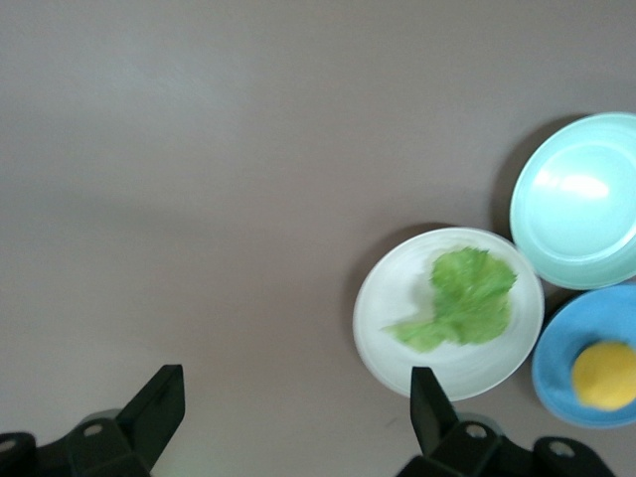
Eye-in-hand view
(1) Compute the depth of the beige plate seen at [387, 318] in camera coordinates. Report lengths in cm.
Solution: 48.3 centimetres
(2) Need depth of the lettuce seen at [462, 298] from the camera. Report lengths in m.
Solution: 0.467 metres
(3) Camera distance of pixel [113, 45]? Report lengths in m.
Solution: 0.417 metres
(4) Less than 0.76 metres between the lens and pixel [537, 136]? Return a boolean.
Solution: true
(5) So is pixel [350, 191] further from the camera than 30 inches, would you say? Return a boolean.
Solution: false
